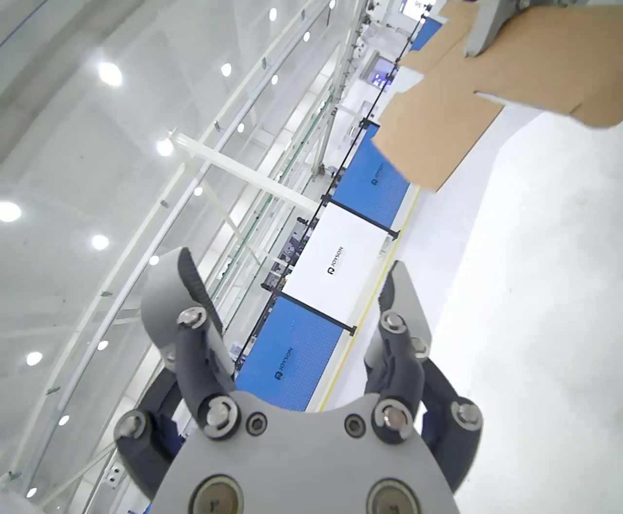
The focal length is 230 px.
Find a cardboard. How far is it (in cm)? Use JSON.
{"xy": [524, 72], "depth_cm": 13.4}
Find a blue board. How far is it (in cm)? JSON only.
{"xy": [284, 366], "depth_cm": 270.5}
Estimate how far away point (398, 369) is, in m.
0.075
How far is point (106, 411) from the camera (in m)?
4.657
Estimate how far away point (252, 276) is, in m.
6.102
